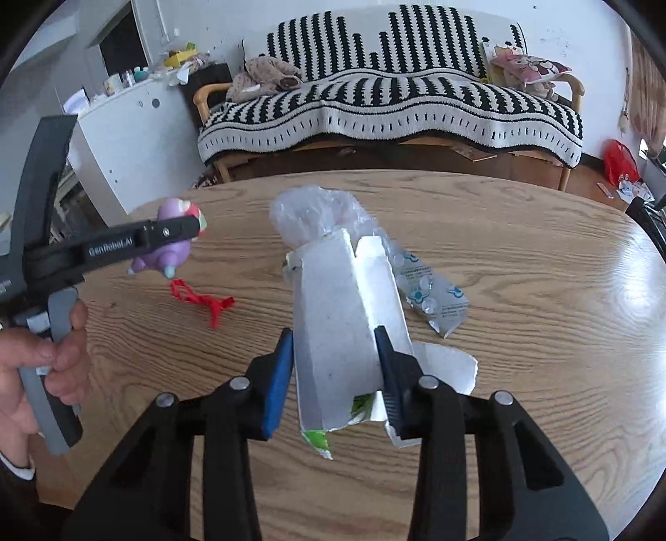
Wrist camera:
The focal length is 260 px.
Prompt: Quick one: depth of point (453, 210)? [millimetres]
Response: 261 millimeters

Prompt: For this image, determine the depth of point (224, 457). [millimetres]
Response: 45 millimeters

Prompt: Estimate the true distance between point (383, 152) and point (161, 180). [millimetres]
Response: 1306 millimeters

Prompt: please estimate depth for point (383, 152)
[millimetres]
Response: 1332 millimeters

